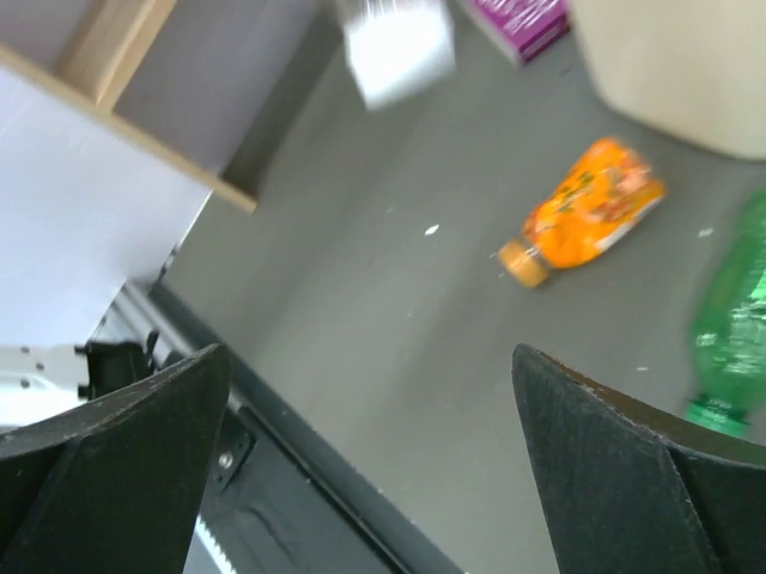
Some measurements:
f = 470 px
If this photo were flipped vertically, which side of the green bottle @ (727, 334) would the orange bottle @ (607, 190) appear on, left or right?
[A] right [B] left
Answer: B
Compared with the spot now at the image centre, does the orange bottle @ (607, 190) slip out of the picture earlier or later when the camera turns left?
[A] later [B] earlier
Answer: B
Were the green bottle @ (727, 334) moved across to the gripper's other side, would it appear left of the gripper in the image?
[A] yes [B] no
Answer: A
